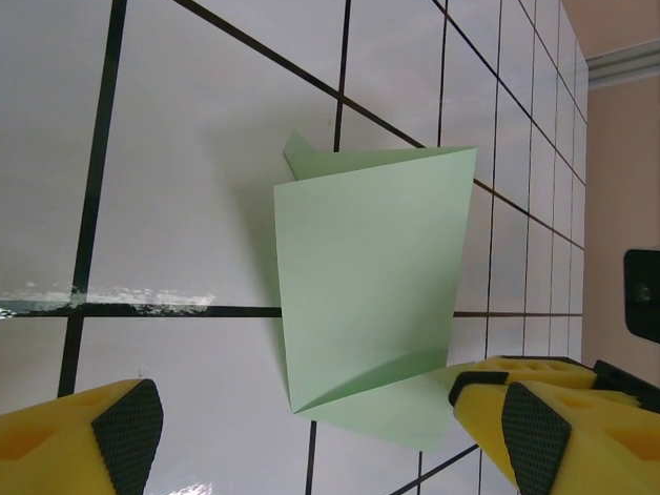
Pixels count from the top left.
distance from the spot at pixel (622, 302) to the spot at pixel (456, 382) in centimeters? Number only.
Answer:
64.2
How far back from the spot at pixel (123, 16) is the spot at pixel (622, 302) along the optical axis in centimeters? Number only.
Answer:
54.7
Check the photo: how much farther is the spot at pixel (602, 102) than the spot at pixel (147, 452) in centimeters? Number only.
Answer:
63.3
